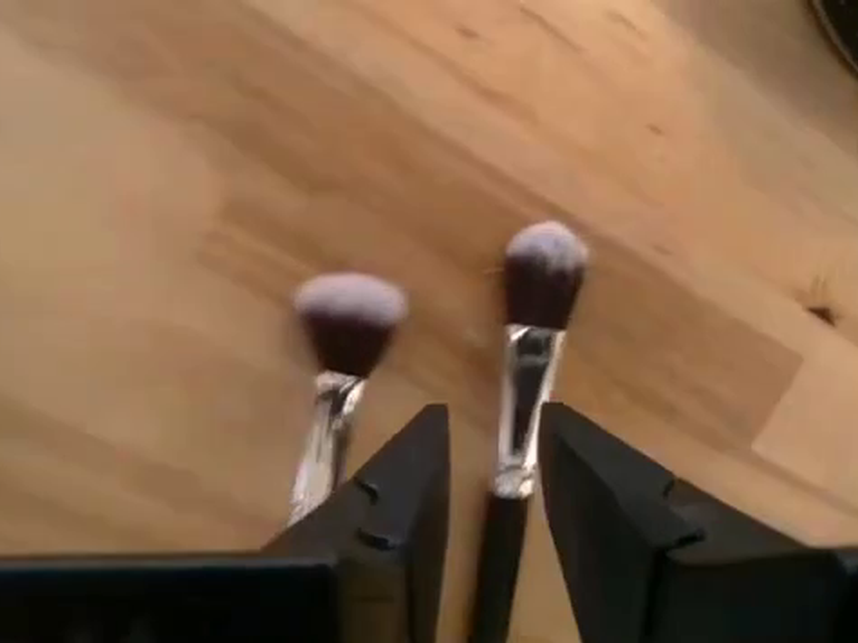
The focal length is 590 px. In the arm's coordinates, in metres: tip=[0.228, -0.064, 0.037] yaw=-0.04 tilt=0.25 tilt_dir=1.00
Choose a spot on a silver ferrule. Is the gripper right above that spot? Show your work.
Silver ferrule: at (531, 342)
Where the gripper would land: (459, 366)
Offset right in the picture ≈ 0.019 m
Offset up in the picture ≈ 0.008 m
Picture right, in the arm's axes = (cos(yaw), sin(yaw)) = (cos(-0.04), sin(-0.04)) = (0.999, -0.040)
Picture up, in the arm's axes = (-sin(yaw), cos(yaw)) = (0.040, 0.999)
Move = offset right × picture right + offset up × picture up = 0.019 × (0.999, -0.040) + 0.008 × (0.040, 0.999) = (0.019, 0.007) m
Goal = tip + move = (0.228, -0.064) + (0.019, 0.007) = (0.247, -0.057) m
Distance to move = √(0.019² + 0.007²) = 0.02025 m
Lined up (within 0.02 m)? 0.02025 ≥ 0.02, so no
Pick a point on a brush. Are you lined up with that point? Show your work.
Brush: at (548, 253)
Where the gripper would land: (459, 366)
Offset right in the picture ≈ 0.023 m
Offset up in the picture ≈ 0.031 m
Picture right, in the arm's axes = (cos(yaw), sin(yaw)) = (cos(-0.04), sin(-0.04)) = (0.999, -0.040)
Picture up, in the arm's axes = (-sin(yaw), cos(yaw)) = (0.040, 0.999)
Move = offset right × picture right + offset up × picture up = 0.023 × (0.999, -0.040) + 0.031 × (0.040, 0.999) = (0.024, 0.030) m
Goal = tip + move = (0.228, -0.064) + (0.024, 0.030) = (0.252, -0.034) m
Distance to move = √(0.024² + 0.030²) = 0.038 m
Lined up (within 0.02 m)? 0.038 ≥ 0.02, so no
